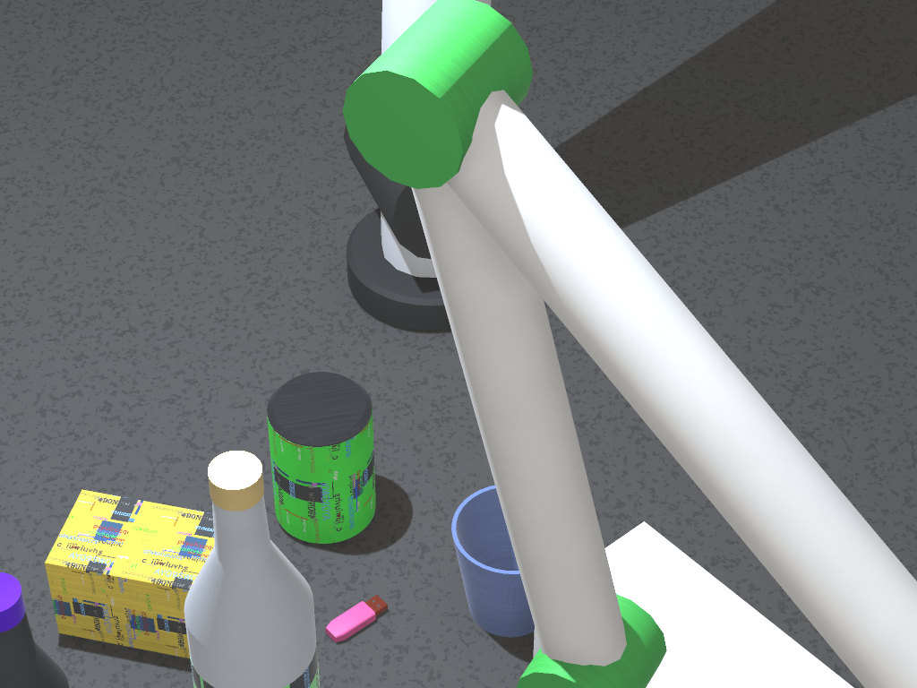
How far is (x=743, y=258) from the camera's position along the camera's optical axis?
5.609ft

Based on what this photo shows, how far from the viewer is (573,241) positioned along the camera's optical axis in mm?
902

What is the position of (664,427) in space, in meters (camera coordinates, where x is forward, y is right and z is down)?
(0.899, 0.092, 0.037)

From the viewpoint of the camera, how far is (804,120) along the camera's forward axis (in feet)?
6.078

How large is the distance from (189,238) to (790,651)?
0.673 meters

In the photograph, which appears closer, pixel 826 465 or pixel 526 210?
pixel 526 210

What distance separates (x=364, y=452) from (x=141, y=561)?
17.6 cm

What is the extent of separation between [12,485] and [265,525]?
440mm

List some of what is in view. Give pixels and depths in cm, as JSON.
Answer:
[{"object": "bottle", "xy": [248, 594], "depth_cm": 115.0}, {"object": "box", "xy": [127, 571], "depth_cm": 135.4}]

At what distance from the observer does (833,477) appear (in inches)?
59.97

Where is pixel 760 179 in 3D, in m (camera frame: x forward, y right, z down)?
(1.788, 0.267, -0.145)

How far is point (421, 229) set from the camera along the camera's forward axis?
5.155ft

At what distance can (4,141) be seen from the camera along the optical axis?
1.826 m

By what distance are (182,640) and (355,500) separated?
0.525 feet

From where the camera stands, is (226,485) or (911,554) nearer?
(226,485)

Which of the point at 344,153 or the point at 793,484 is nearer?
the point at 793,484

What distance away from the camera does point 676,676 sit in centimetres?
129.4

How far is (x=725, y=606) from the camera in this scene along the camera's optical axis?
1337mm
